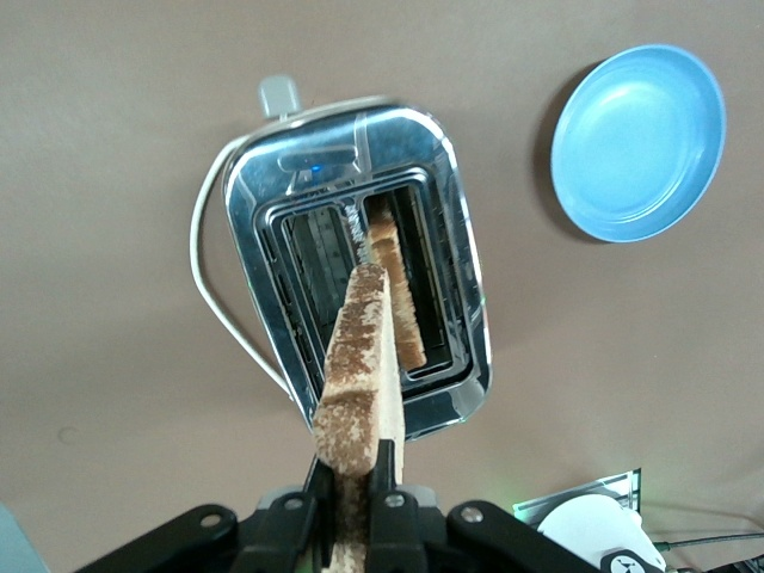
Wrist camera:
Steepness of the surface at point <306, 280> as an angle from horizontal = 17 deg
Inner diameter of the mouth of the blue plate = 19 cm
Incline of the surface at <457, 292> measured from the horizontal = 8 deg
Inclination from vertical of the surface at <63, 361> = 90 deg
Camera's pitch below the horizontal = 70 deg
